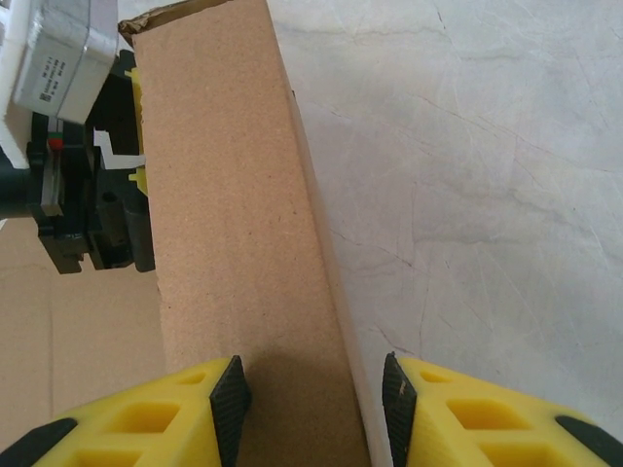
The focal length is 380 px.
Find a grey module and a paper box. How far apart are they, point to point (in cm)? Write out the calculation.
Grey module: pixel (78, 26), depth ≈ 12.3 cm
Paper box: pixel (234, 225), depth ≈ 10.9 cm
Offset in the image plane ≈ 8.4 cm
Depth offset = 12.3 - 10.9 = 1.4 cm
Straight-line distance = √(offset in the image plane² + depth offset²) = √(8.4² + 1.4²) = 8.5 cm
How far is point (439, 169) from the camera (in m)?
0.264
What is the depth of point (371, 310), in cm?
24.5
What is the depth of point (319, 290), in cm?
10.0
